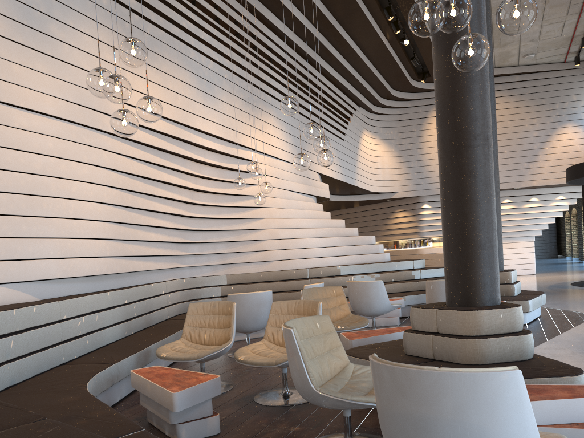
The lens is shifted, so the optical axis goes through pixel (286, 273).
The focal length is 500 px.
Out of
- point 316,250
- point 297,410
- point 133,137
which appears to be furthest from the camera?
point 316,250

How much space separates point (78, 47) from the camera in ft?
15.6

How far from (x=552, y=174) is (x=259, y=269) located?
1067cm

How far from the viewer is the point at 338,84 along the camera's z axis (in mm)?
12267

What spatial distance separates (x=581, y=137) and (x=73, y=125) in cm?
1453

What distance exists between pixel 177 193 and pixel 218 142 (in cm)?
106

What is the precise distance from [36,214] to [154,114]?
174cm

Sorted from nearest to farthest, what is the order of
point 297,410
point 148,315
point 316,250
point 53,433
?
point 53,433
point 297,410
point 148,315
point 316,250

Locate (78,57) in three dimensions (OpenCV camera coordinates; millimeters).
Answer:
(-1968, -2041, 4763)

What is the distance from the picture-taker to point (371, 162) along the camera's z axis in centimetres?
1498

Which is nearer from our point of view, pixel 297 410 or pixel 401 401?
pixel 401 401

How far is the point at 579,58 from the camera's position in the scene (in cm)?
1364

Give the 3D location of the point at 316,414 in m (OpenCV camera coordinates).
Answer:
(0.22, 1.02, 3.62)

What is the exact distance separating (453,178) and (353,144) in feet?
33.7

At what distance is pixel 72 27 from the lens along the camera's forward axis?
473 centimetres

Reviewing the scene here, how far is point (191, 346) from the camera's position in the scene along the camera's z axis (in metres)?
4.67

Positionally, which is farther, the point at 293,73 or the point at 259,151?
the point at 293,73

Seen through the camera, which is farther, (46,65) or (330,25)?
(330,25)

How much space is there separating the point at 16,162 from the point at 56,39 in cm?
131

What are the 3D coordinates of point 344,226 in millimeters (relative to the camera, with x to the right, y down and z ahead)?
(1156, -942, 10015)

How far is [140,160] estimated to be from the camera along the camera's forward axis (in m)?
5.76

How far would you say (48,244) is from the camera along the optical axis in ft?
14.3

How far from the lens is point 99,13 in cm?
504
